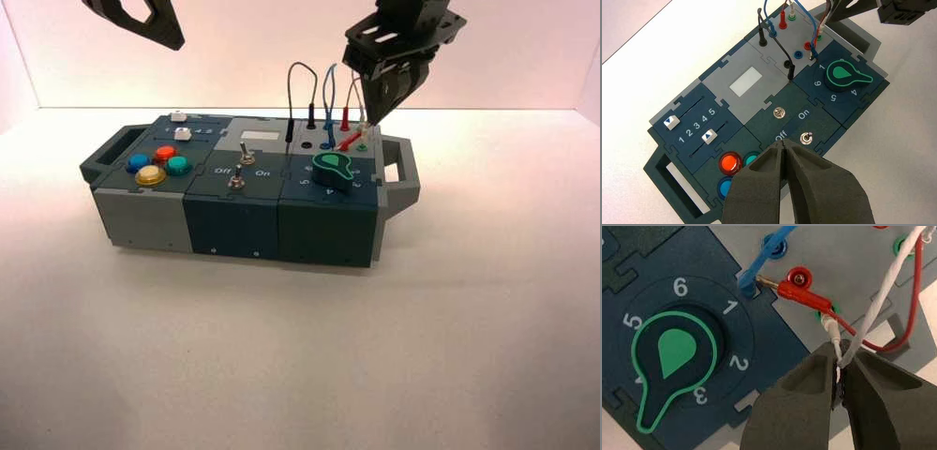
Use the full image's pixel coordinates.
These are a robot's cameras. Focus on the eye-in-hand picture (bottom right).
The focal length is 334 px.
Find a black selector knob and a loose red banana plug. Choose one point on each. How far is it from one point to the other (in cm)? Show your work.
Black selector knob: at (677, 347), depth ≈ 16.4 cm
Loose red banana plug: at (804, 296), depth ≈ 17.7 cm
Offset across the image ≈ 6.7 cm
Depth offset = 17.7 − 16.4 = 1.3 cm
Distance = √(offset across the image² + depth offset²) = √(6.7² + 1.3²) = 6.8 cm
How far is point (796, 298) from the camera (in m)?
0.178
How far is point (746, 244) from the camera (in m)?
0.182
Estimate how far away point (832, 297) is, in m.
0.187
